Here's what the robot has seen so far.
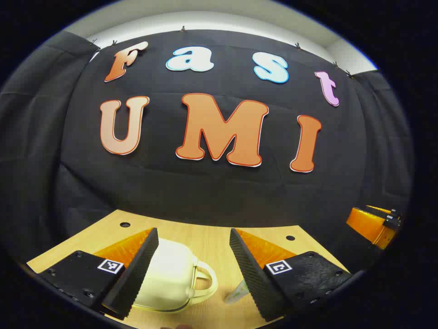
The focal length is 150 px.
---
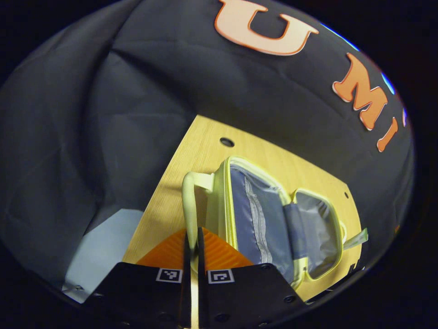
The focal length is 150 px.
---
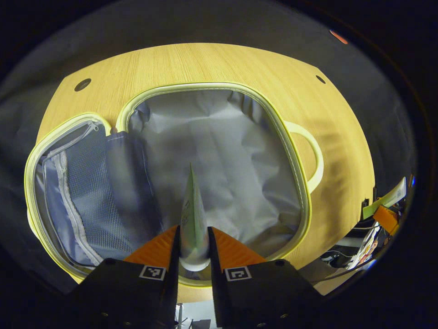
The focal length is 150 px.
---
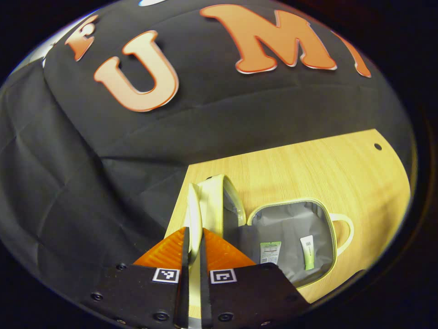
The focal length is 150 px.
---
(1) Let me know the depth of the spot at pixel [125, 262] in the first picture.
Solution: 2.4 inches.
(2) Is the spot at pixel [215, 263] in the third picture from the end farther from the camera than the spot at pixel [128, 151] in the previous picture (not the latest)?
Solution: No.
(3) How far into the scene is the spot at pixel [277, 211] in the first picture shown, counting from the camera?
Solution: 26.0 inches.
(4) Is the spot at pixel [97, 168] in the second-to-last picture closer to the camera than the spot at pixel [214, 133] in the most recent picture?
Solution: Yes.
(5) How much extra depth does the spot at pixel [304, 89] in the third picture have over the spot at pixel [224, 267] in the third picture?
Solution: 11.7 inches.
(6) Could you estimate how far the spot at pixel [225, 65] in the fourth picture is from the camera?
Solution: 13.6 inches.
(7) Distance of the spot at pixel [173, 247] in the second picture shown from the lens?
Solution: 3.2 inches.
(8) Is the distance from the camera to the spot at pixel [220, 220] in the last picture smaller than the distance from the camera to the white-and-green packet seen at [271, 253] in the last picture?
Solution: Yes.
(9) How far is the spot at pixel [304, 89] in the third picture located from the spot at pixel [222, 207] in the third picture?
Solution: 19.1 inches.
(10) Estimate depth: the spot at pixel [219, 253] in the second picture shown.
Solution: 3.1 inches.
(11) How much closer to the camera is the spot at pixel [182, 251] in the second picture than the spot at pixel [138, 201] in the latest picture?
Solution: 27.4 inches.
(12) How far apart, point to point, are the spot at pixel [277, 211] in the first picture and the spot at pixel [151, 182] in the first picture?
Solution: 24.8 inches.
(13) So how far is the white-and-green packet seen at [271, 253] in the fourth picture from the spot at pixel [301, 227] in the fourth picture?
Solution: 5.0 inches.
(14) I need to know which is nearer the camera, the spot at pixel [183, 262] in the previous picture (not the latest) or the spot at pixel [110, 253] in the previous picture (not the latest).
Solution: The spot at pixel [183, 262] in the previous picture (not the latest).
